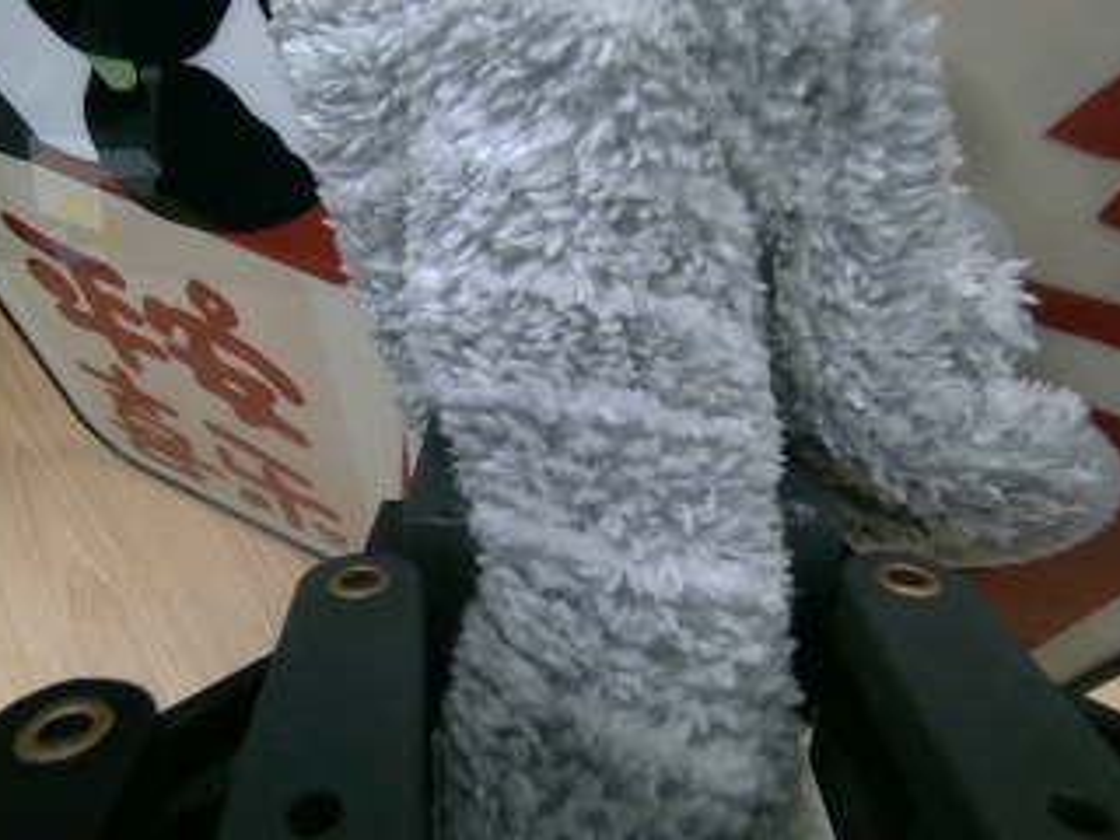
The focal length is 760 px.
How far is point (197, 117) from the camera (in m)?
0.136
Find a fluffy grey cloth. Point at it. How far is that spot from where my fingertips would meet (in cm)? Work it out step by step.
Where the fingertips would meet: pixel (586, 464), depth ≈ 11.2 cm
Fluffy grey cloth: pixel (610, 435), depth ≈ 7.1 cm
Ahead = object depth − fingertip depth = 7.1 − 11.2 = -4.1 cm
Right of the fingertips ≈ -0.1 cm
Down from the fingertips ≈ -0.5 cm
Distance = √(ahead² + right² + down²) = √((-4.1)² + (-0.1)² + (-0.5)²) = 4.1 cm
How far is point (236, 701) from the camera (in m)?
0.069
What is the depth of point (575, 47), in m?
0.068
